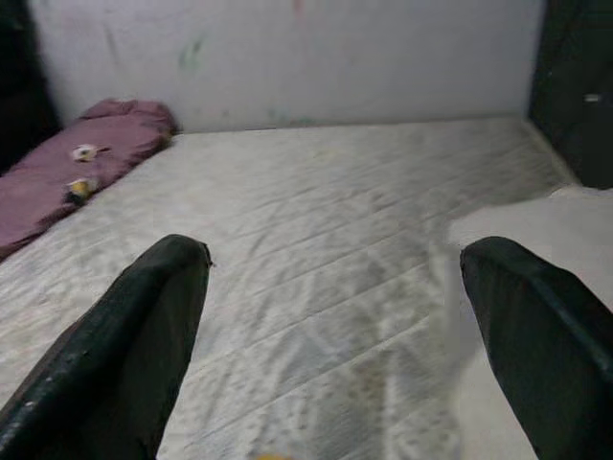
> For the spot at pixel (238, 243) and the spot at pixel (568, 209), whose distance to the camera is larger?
The spot at pixel (238, 243).
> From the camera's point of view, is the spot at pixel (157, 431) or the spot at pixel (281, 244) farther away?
The spot at pixel (281, 244).
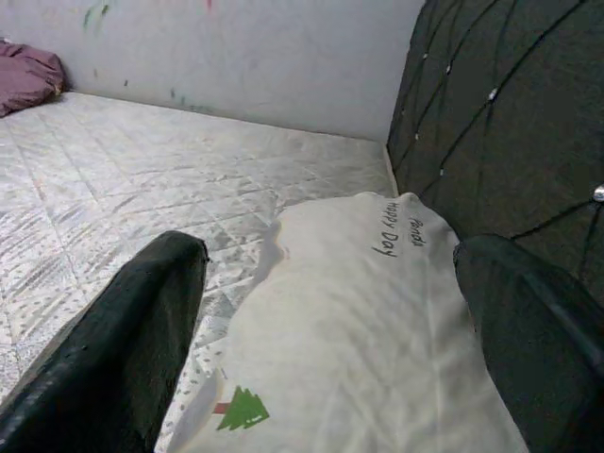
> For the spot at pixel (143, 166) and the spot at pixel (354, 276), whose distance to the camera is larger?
The spot at pixel (143, 166).
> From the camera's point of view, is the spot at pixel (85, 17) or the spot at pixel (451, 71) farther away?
The spot at pixel (85, 17).
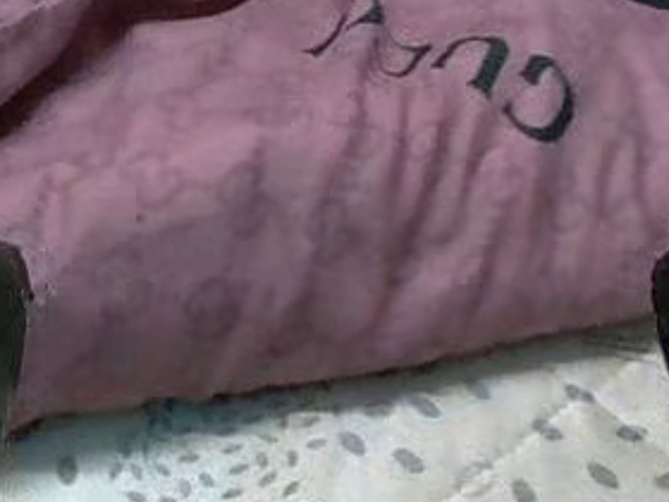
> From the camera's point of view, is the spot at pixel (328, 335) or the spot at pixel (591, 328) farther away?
The spot at pixel (591, 328).
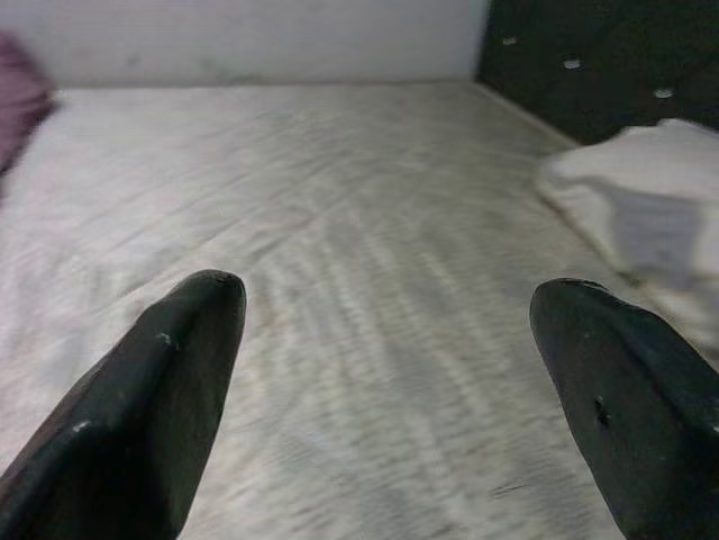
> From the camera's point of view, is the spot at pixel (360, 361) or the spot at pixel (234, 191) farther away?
The spot at pixel (234, 191).
